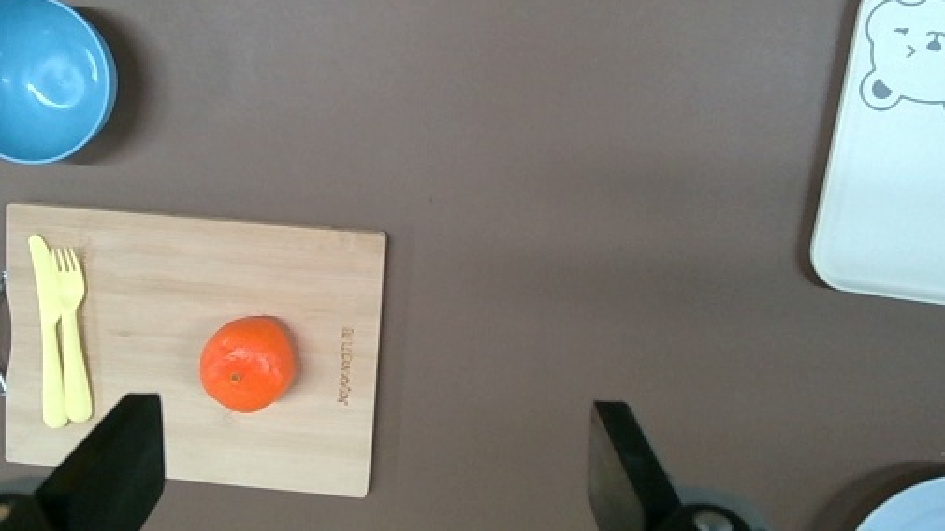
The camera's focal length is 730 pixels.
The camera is 24.3 in above the work surface.
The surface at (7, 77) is 1.0 in above the work surface.
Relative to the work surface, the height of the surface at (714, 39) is 0.0 in.
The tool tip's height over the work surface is 18.1 in.
